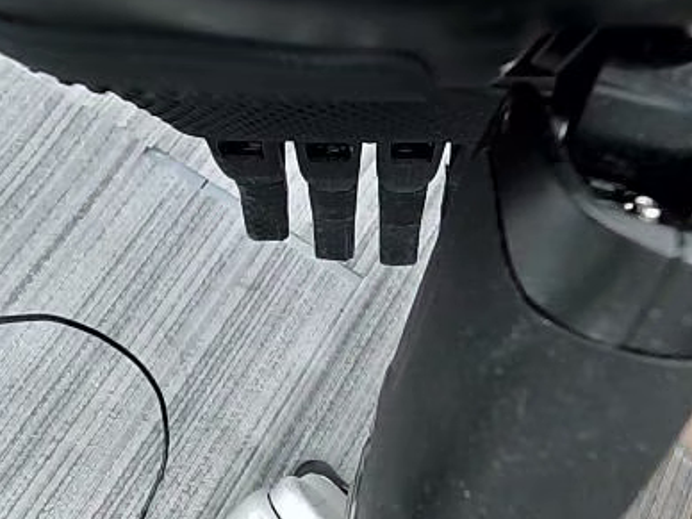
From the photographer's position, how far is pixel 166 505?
61.9cm

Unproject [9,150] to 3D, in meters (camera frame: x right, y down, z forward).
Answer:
(-0.402, -0.131, 0.673)

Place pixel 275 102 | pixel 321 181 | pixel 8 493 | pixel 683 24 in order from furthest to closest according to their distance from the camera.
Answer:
pixel 8 493 → pixel 321 181 → pixel 275 102 → pixel 683 24

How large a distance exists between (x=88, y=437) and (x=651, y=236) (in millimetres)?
681

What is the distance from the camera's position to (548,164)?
0.055m

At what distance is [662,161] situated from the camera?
5.8 cm

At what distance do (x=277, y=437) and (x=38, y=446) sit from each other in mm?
254

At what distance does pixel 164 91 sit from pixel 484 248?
0.149 feet

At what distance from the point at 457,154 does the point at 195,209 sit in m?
0.608

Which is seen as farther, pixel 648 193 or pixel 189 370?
pixel 189 370

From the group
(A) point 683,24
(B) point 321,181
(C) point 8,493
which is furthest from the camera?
(C) point 8,493

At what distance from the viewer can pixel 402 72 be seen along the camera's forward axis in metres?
0.059

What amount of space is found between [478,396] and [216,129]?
2.48 inches

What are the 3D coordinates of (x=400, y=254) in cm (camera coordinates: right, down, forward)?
(2.1, -0.2, 20.7)

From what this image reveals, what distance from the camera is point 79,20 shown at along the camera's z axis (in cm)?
5.4

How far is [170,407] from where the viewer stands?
63.7 cm

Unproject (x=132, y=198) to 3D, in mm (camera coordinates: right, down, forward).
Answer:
(-259, -75, 678)

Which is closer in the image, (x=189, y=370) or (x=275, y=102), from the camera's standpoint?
(x=275, y=102)

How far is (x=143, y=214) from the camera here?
0.675 metres

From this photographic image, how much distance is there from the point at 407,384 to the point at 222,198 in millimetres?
645

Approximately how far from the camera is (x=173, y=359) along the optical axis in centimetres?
64.7

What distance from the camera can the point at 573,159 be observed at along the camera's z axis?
5.9 cm

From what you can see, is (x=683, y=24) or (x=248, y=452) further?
(x=248, y=452)
